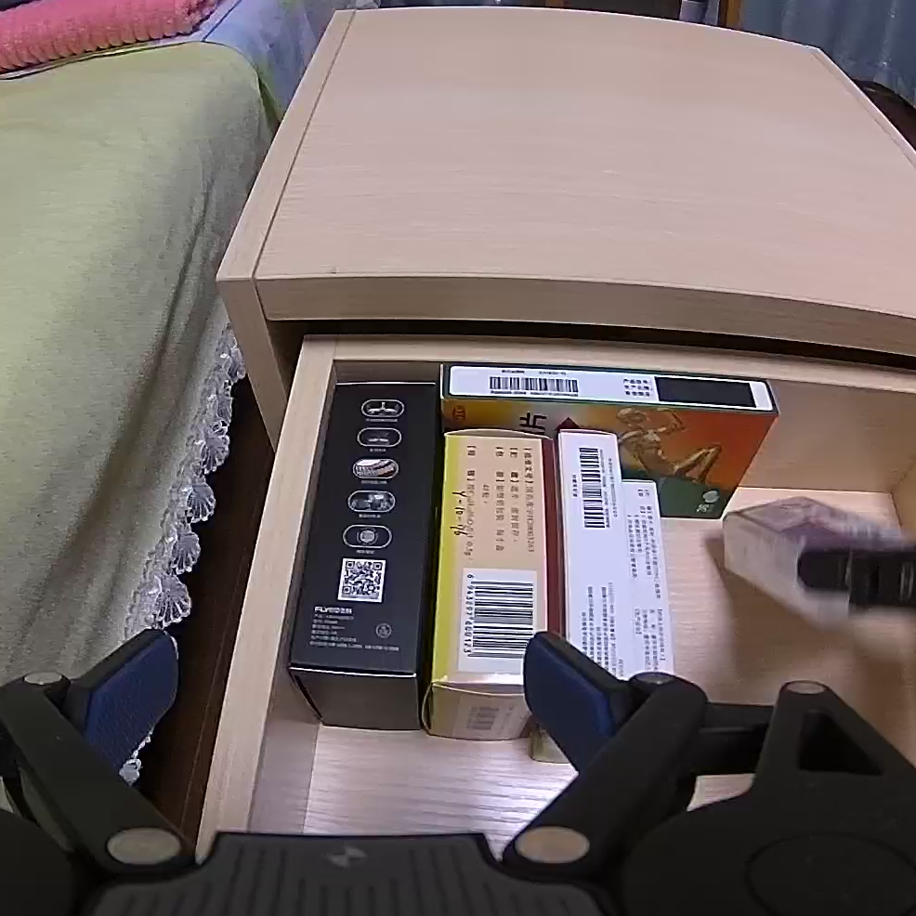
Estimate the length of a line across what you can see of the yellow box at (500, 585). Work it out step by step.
Actual size ≈ 4.1 cm
Opposite edges: (437, 580), (557, 590)
Size in the image = √((557 - 437)² + (590 - 580)²) = 120 px
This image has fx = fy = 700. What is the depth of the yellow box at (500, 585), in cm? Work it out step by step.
Distance = focal length · actual size / size in the image = 700 · 4.1 / 120 = 23.9 cm
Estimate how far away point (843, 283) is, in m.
0.255
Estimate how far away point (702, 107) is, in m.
0.347
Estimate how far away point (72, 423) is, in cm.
40.2
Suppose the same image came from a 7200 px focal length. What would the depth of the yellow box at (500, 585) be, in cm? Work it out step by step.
Distance = focal length · actual size / size in the image = 7200 · 4.1 / 120 = 246.0 cm
